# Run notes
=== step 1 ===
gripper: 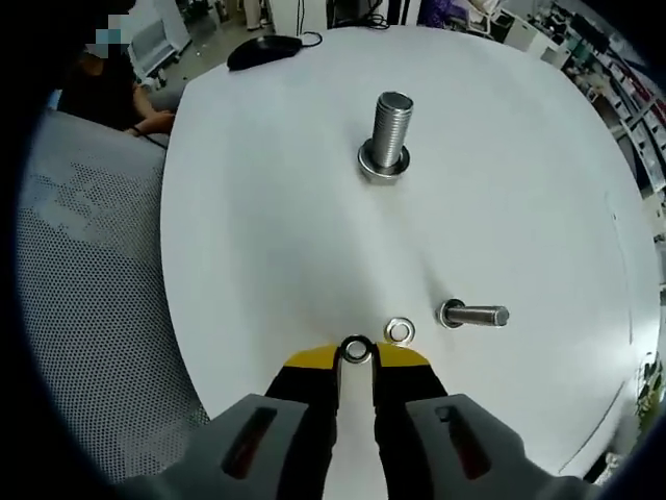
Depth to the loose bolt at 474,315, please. about 10.1 centimeters
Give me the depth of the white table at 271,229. about 15.8 centimeters
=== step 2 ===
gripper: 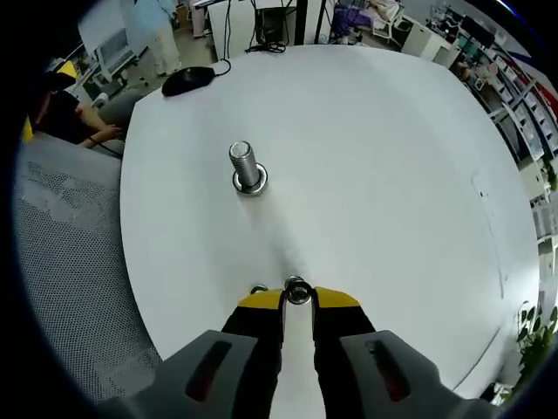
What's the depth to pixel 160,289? about 16.0 centimeters
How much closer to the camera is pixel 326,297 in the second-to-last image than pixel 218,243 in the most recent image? 3.6 centimeters
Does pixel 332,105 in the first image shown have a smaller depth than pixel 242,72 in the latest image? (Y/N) Y
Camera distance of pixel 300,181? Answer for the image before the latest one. about 16.7 centimeters
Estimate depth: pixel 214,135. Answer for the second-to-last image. about 18.6 centimeters
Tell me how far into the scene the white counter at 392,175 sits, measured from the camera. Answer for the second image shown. about 21.5 centimeters
